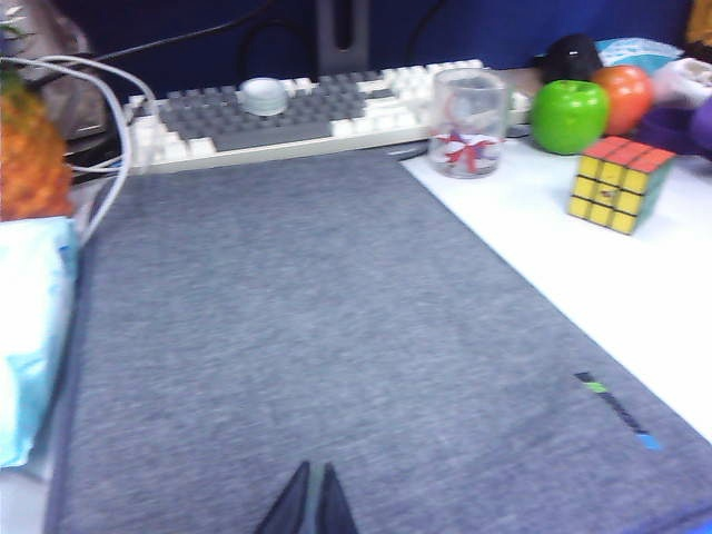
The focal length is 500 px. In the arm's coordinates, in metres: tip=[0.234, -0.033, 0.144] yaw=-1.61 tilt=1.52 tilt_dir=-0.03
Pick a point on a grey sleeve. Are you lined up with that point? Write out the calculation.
Grey sleeve: at (334, 356)
Where the gripper would land if it went straight down: below the picture
Error right in the picture ≈ -0.014 m
Error up in the picture ≈ 0.147 m
Picture right, in the arm's axes = (cos(yaw), sin(yaw)) = (cos(-1.61), sin(-1.61)) = (-0.039, -0.999)
Picture up, in the arm's axes = (-sin(yaw), cos(yaw)) = (0.999, -0.039)
Move = error right × picture right + error up × picture up = -0.014 × (-0.039, -0.999) + 0.147 × (0.999, -0.039) = (0.147, 0.008) m
Target = tip + move = (0.234, -0.033) + (0.147, 0.008) = (0.381, -0.025) m
Length of the move = √(0.147² + 0.008²) = 0.147 m
Lined up (within 0.02 m)? 0.147 ≥ 0.02, so no
